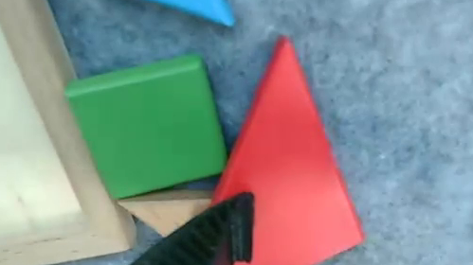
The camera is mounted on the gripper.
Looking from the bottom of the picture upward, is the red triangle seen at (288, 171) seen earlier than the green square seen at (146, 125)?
yes
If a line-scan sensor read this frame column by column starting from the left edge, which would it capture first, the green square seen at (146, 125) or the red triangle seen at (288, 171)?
the green square
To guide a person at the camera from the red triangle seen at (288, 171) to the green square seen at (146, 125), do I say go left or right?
left
